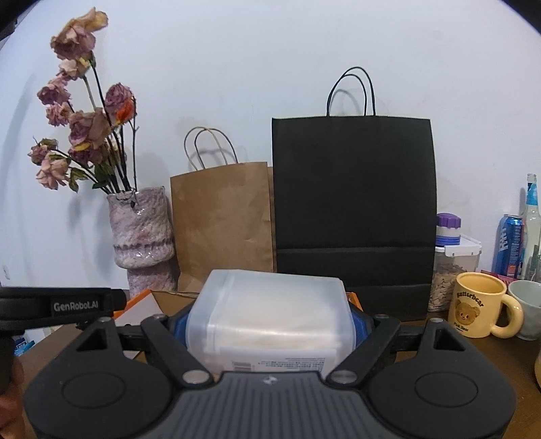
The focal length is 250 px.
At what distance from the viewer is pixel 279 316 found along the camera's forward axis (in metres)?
0.09

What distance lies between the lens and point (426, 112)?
1.246 feet

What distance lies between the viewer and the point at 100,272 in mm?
607

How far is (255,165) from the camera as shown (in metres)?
0.42

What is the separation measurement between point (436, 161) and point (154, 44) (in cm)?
70.3

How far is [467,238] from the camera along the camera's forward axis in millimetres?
374

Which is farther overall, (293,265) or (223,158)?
(223,158)

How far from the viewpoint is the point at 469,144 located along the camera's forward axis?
37.5 cm

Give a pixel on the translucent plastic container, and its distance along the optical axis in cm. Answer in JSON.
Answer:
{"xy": [270, 314], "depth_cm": 9.2}

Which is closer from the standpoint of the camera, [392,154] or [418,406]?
[418,406]

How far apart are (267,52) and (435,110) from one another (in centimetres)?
36.0

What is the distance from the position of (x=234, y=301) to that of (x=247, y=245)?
0.33 meters

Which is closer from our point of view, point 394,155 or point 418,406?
point 418,406

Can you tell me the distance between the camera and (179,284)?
0.48 m

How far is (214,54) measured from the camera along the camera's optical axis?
418 millimetres

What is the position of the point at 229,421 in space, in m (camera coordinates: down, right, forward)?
(0.036, -0.009, 0.041)

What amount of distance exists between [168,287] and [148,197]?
0.19 metres

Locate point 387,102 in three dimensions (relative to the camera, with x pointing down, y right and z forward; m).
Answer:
(-0.273, 0.224, 0.391)
